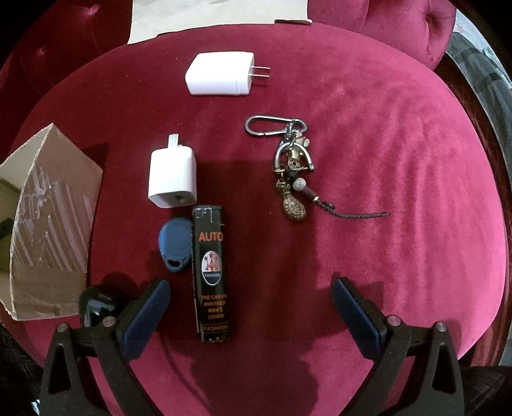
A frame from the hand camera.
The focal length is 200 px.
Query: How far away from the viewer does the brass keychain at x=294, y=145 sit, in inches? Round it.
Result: Looks like 5 in.
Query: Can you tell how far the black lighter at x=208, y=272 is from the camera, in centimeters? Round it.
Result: Roughly 10 cm.
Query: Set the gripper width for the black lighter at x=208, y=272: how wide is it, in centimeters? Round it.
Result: Looks like 2 cm.
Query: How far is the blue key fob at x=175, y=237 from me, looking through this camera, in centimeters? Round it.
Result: 11 cm from the camera.
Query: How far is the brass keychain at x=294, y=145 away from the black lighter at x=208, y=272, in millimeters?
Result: About 97 mm.
